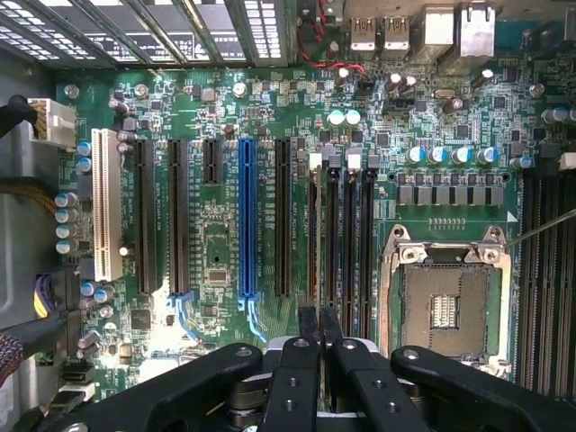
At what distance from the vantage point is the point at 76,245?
0.209 meters

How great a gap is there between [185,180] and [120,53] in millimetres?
75

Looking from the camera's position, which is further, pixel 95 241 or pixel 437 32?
pixel 95 241

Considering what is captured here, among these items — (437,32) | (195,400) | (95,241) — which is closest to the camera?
(195,400)

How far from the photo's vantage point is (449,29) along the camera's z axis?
0.565ft

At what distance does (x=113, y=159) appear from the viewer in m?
0.198

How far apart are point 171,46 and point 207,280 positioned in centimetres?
12.9

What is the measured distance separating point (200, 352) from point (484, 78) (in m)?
0.226

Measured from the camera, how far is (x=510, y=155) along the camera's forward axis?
0.202 meters

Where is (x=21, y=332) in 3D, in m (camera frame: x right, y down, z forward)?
(-0.112, 0.047, 0.147)

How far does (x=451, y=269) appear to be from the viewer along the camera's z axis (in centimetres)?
20.5

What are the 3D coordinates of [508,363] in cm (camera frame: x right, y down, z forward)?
(13.1, 8.5, 20.8)

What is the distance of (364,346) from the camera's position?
0.111 meters

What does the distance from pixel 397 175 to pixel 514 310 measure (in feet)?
0.351

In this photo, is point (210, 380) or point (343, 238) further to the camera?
point (343, 238)

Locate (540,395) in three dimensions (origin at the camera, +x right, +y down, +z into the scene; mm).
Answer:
(58, 40, 81)

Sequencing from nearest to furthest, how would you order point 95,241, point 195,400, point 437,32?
point 195,400 < point 437,32 < point 95,241

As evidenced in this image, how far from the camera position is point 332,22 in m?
0.179

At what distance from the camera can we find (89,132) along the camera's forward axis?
0.207 m

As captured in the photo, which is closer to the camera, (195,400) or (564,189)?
(195,400)

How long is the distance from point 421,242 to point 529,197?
0.066m

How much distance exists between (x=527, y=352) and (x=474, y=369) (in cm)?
15.2

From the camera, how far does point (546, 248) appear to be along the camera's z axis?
199 millimetres
